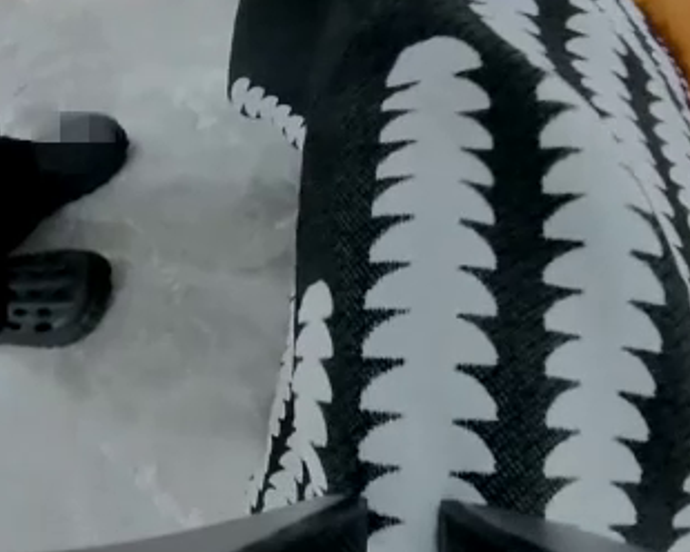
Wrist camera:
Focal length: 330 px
> Between the spot at pixel column 130, row 272 and the spot at pixel column 134, row 426, what's closest to the camera?
Options: the spot at pixel column 130, row 272 | the spot at pixel column 134, row 426
the spot at pixel column 134, row 426
> Would the spot at pixel column 121, row 112 be farther from the viewpoint than the spot at pixel column 148, row 459?
Options: Yes | No
Yes
> The spot at pixel column 277, row 185 is less than 250 millimetres from camera, true?
Options: Yes | No
No
> How far is the spot at pixel column 245, row 314 from me, looking through this camera?
Options: 966 millimetres | 468 millimetres
468 millimetres
> What depth would a depth sensor at the camera report for the spot at pixel column 130, row 375?
Options: 412 millimetres | 688 millimetres | 1150 millimetres
412 millimetres
